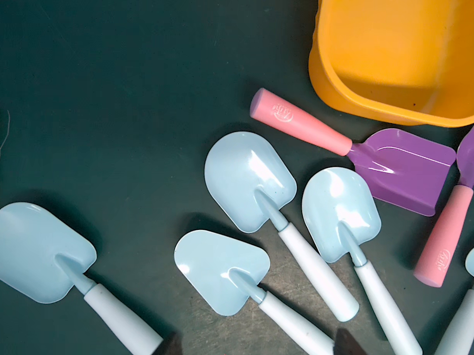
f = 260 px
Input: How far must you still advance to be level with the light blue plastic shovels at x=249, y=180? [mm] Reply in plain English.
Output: The axial distance from the jaws to the light blue plastic shovels at x=249, y=180 is 155mm.
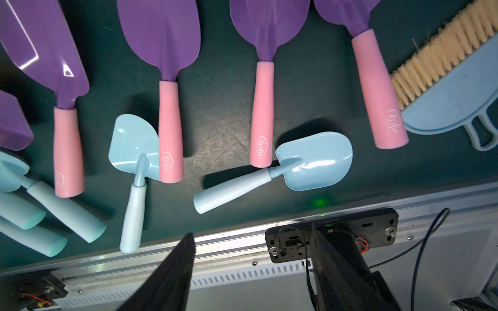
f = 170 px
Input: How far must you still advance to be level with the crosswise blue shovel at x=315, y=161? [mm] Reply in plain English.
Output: The axial distance from the jaws to the crosswise blue shovel at x=315, y=161 is 124mm.
